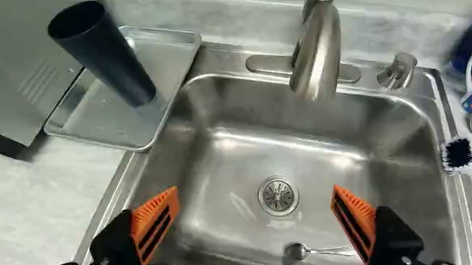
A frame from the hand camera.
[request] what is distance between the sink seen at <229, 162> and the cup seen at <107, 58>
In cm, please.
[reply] 37.1 centimeters
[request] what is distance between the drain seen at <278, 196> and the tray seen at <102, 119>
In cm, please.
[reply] 45.4 centimeters
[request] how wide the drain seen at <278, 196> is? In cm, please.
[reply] 11.0 centimeters
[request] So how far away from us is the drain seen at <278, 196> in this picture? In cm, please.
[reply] 54.7 centimeters
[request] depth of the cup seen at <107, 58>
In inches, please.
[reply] 12.0 inches
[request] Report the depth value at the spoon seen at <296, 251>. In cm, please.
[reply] 48.7 centimeters
